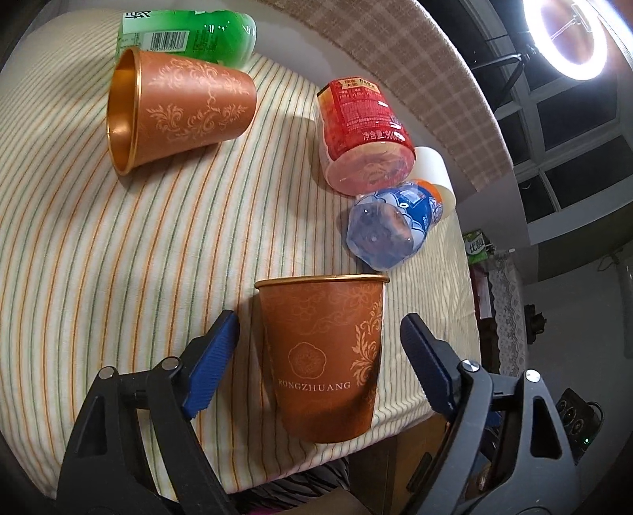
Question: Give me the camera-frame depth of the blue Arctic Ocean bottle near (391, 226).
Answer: 6.9 inches.

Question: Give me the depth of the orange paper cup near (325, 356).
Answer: 3.8 inches.

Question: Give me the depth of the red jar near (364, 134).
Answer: 6.6 inches.

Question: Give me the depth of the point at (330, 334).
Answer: 3.9 inches.

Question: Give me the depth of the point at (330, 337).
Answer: 3.9 inches.

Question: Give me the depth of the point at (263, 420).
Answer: 4.6 inches.

